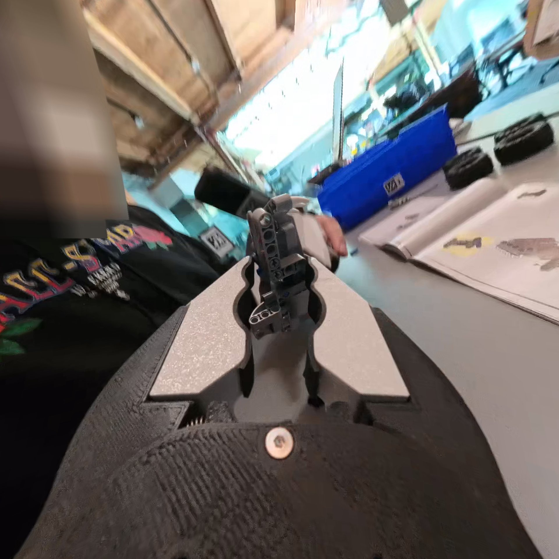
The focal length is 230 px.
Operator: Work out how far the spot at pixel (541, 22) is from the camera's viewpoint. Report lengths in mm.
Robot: approximately 294 millimetres
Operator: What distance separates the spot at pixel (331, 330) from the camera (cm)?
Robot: approximately 8.2 centimetres
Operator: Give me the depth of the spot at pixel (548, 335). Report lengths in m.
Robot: approximately 0.132 metres
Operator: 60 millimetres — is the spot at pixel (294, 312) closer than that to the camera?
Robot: no
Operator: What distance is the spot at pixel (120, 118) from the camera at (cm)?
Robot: approximately 357.8 centimetres
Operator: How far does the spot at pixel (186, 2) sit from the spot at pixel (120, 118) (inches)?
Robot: approximately 68.3 inches
